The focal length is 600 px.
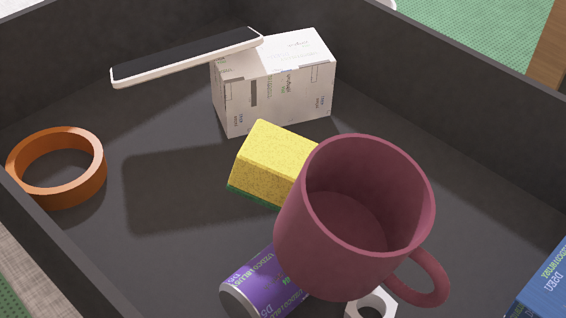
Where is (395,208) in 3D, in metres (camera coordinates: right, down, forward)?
(0.082, 0.036, 0.434)

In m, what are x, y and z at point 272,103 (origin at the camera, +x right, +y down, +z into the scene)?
(-0.011, -0.058, 0.628)

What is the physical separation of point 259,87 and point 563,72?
50.81 inches

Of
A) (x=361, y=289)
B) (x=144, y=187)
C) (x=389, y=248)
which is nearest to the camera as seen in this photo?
(x=361, y=289)

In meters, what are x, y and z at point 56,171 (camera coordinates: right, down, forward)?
(-0.230, 0.013, 0.604)

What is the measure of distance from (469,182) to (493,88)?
10.1cm

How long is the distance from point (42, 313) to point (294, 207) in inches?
10.18

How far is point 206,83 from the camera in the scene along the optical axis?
2.317ft

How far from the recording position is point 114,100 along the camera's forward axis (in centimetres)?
68.1

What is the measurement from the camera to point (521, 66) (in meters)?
2.05

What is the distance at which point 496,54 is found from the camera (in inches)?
82.30

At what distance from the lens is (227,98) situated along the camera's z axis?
1.973ft

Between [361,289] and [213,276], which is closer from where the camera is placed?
[361,289]

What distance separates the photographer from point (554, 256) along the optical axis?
1.421ft

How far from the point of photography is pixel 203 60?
56.8cm

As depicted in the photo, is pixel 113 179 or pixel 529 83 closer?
pixel 529 83

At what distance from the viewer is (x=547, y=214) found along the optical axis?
22.89 inches

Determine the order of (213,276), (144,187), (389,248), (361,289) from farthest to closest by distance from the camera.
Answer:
(144,187) → (213,276) → (389,248) → (361,289)

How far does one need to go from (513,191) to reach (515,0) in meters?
1.98

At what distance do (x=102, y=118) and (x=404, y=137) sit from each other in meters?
0.33

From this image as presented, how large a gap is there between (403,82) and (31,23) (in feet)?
1.28

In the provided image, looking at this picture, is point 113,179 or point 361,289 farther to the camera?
point 113,179

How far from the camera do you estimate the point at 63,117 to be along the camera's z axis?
66.0cm
